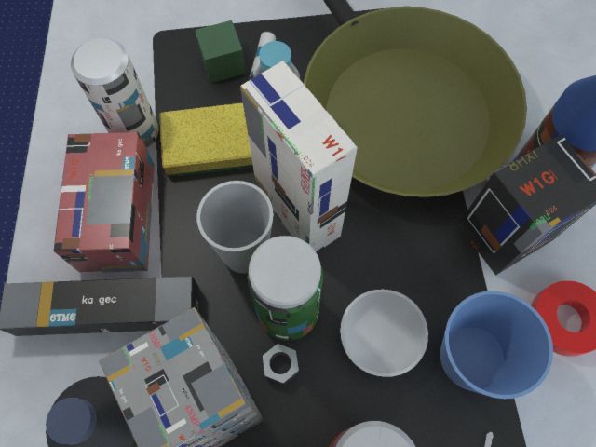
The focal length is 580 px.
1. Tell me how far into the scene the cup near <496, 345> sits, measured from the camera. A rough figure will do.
approx. 57 cm
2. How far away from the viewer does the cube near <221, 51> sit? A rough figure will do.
approx. 65 cm
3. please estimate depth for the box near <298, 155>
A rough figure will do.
approx. 43 cm
